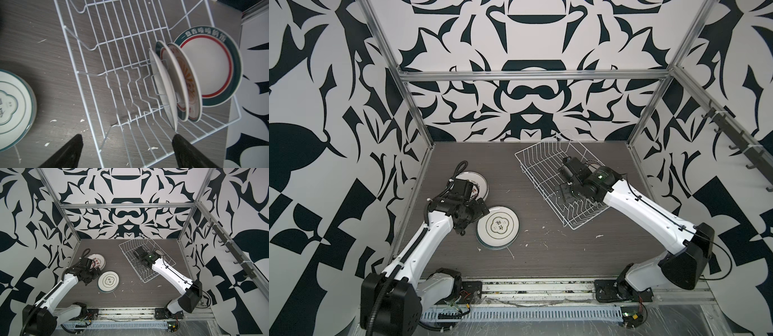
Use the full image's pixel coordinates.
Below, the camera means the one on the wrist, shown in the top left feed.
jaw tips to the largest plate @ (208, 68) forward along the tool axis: 4.9 inches
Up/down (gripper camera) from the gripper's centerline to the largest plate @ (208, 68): up
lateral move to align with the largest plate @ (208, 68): right by 6.3 inches
